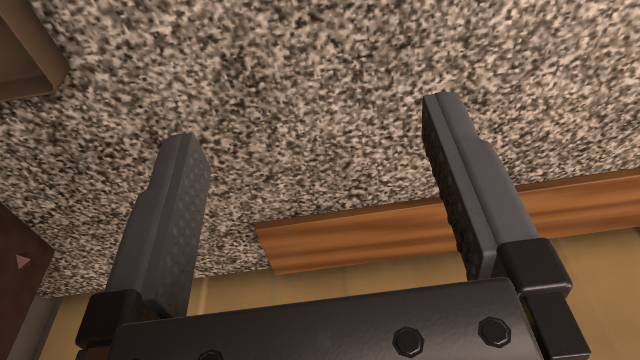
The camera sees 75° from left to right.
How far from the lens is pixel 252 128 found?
0.48 metres

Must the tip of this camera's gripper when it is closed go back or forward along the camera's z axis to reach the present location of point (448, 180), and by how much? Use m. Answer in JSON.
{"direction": "back", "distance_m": 0.029}

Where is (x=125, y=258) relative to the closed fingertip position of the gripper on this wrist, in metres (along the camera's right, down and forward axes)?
(-0.042, 0.032, -0.034)

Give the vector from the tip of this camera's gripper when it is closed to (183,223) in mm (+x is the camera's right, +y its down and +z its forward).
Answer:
(-32, 26, -22)

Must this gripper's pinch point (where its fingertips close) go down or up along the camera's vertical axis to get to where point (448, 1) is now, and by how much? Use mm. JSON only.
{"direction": "up", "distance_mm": 151}

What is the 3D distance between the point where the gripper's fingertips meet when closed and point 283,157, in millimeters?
389

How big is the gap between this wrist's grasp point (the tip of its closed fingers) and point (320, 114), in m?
0.35

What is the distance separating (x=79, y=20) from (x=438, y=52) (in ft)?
1.12

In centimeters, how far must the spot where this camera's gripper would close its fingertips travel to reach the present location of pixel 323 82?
32.2

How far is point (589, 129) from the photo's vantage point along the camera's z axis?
51.1cm

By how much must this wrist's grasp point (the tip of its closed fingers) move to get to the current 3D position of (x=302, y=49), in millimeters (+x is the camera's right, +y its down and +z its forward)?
(-14, -115, 280)

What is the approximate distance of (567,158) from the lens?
21.52 inches

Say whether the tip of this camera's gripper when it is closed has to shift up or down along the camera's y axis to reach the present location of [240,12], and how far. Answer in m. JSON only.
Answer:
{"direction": "up", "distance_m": 0.139}

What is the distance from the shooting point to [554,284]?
75 mm

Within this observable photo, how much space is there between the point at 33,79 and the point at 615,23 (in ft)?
1.88

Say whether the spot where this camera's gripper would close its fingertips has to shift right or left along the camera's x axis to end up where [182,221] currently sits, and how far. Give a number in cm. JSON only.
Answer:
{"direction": "left", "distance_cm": 3.2}

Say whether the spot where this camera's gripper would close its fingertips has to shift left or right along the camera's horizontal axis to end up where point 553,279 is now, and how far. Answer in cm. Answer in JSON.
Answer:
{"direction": "right", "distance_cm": 4.6}

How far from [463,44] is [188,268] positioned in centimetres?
39.0

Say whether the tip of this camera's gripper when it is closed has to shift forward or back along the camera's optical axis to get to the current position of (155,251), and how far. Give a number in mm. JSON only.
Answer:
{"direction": "back", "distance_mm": 33}

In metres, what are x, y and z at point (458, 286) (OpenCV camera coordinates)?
(0.023, 0.018, 0.068)
